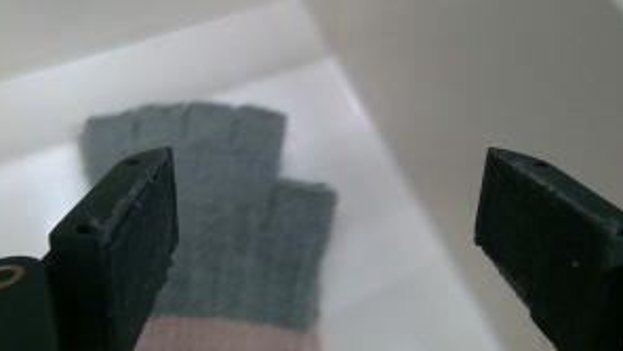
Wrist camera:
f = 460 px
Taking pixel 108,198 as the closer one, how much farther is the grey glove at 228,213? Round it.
The depth gap between pixel 108,198 and the farther grey glove at 228,213 is 13 centimeters.
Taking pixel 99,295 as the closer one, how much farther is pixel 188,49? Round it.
The depth gap between pixel 99,295 and the farther pixel 188,49 is 18 centimeters.
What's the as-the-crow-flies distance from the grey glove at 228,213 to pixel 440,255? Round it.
A straight line from the grey glove at 228,213 to pixel 440,255 would be 11 centimeters long.
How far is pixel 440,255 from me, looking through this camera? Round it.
The distance between the lens and pixel 440,255 is 24 centimeters.
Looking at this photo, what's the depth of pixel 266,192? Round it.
Seen from the camera, pixel 266,192 lies at a depth of 21 centimeters.
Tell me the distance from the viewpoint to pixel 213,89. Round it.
The distance from the camera to pixel 213,89 is 24 centimeters.
